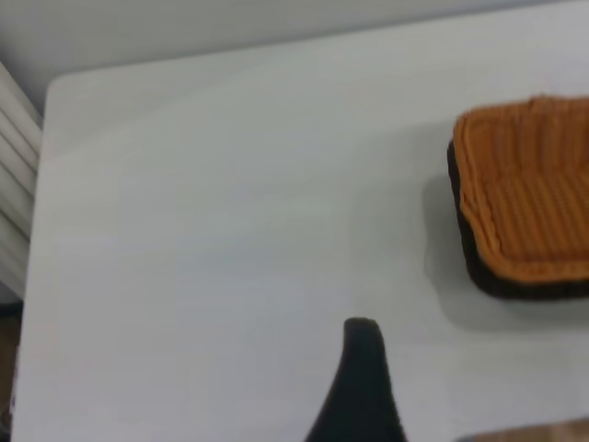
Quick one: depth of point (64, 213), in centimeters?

72 centimeters.

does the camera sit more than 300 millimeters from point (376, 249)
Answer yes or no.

Yes.

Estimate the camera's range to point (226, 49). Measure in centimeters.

86 centimeters.

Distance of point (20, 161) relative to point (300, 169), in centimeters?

40 centimeters.

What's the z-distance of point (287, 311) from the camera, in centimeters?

64 centimeters.

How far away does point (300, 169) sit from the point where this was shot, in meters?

0.73 meters.

